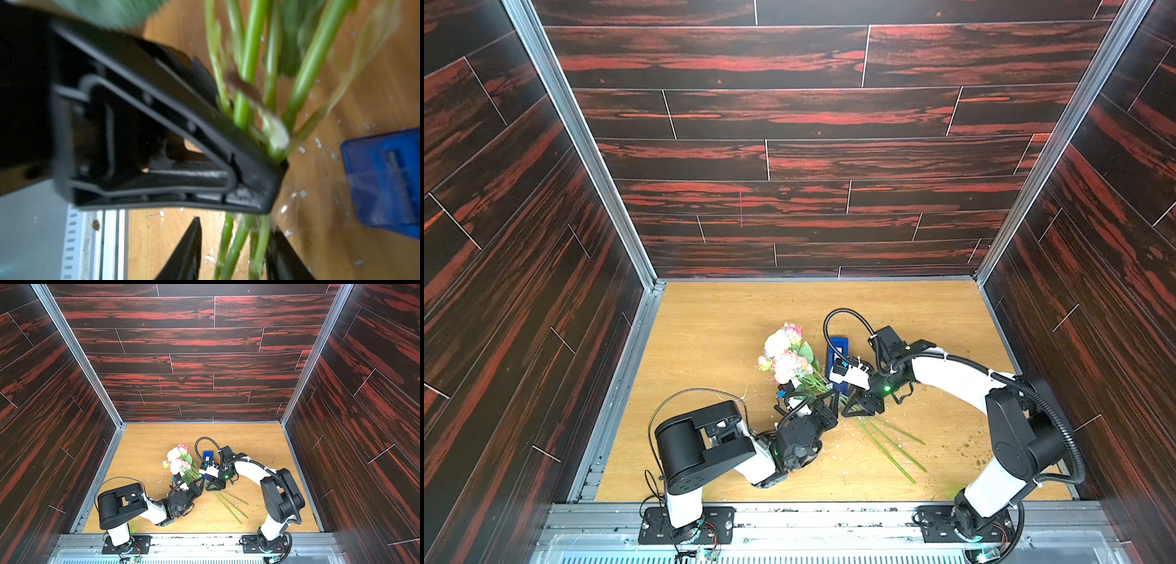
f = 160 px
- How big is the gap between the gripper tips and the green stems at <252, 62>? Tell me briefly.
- 0.083 meters away.
